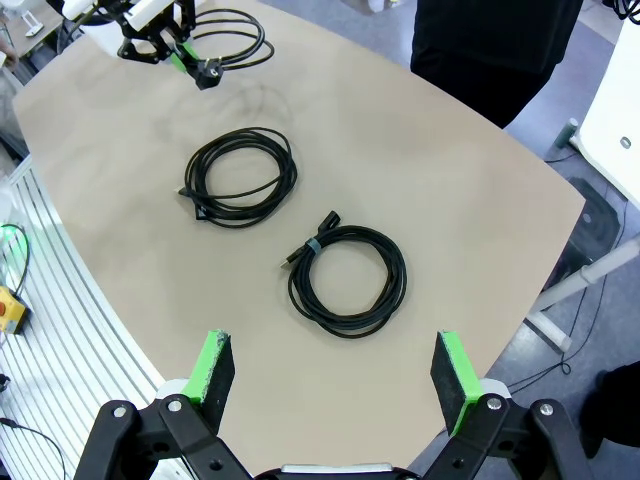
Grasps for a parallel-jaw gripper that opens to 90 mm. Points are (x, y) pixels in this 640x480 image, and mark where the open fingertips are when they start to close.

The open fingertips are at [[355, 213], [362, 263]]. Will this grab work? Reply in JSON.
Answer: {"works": true}

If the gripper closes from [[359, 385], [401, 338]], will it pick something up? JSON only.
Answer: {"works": false, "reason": "misses"}

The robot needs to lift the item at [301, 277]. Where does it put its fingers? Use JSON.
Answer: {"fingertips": [[281, 277], [318, 277]]}

